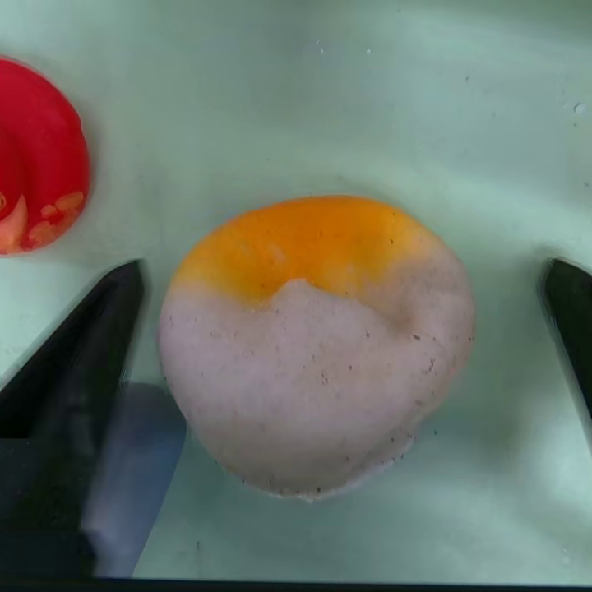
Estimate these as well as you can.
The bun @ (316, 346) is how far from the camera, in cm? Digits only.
9.6

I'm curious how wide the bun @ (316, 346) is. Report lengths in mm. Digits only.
58

